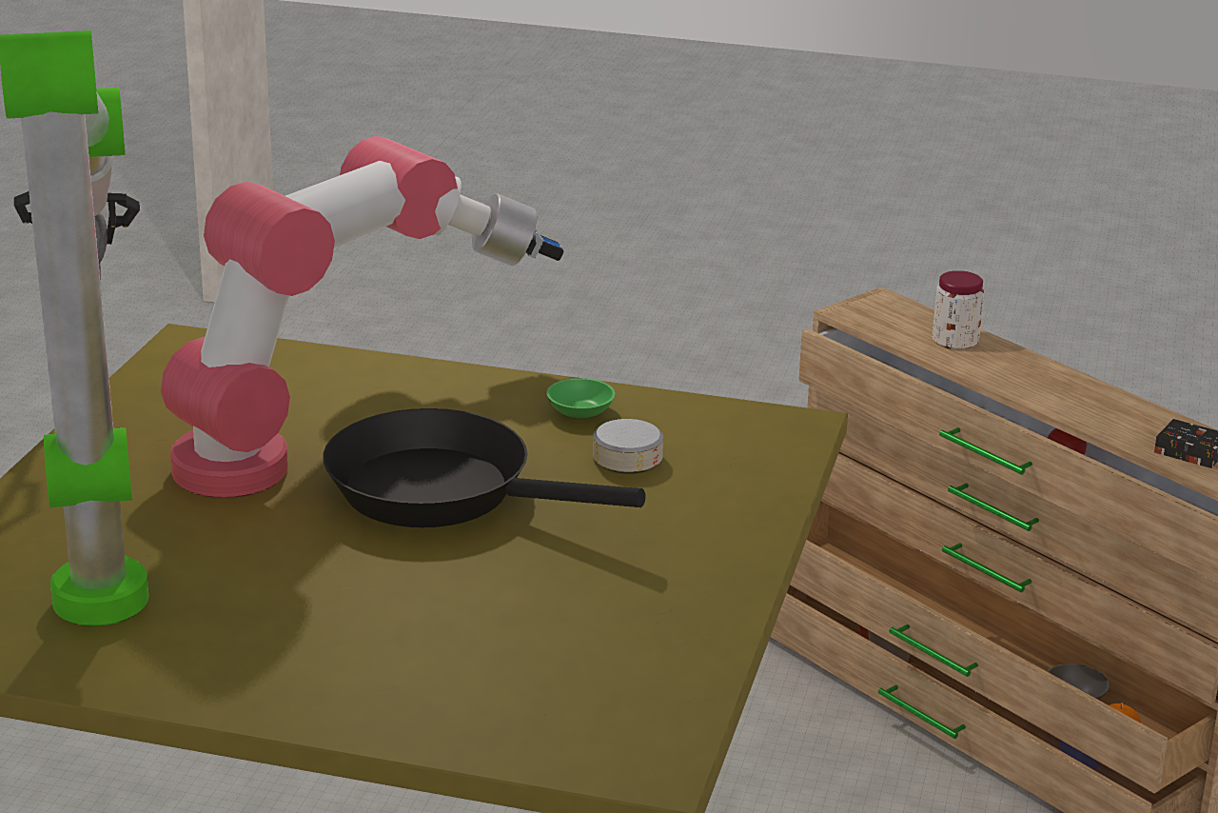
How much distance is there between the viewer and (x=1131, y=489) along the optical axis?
3.327 m

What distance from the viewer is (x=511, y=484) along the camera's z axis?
2.554 meters

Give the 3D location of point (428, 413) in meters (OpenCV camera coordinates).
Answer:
(-0.220, 0.009, 2.713)

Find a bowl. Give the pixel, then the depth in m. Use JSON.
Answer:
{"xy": [580, 397], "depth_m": 2.839}

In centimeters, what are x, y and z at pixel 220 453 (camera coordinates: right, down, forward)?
(-45.5, 5.5, 259.9)

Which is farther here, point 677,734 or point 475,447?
point 475,447

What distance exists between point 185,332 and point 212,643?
2.587 feet

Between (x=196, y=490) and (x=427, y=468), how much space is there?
274mm

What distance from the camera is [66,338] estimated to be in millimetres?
2189

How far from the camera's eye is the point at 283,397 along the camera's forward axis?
2597mm

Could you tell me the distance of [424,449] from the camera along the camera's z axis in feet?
8.881

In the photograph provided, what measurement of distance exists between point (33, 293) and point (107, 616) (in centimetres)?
307.9

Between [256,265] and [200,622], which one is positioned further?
[256,265]

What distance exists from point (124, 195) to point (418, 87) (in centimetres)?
407.3

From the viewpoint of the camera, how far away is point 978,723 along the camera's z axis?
358.7cm

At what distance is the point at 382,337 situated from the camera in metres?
5.076

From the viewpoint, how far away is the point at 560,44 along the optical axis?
23.299 feet

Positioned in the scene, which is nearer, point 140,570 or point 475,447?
point 140,570
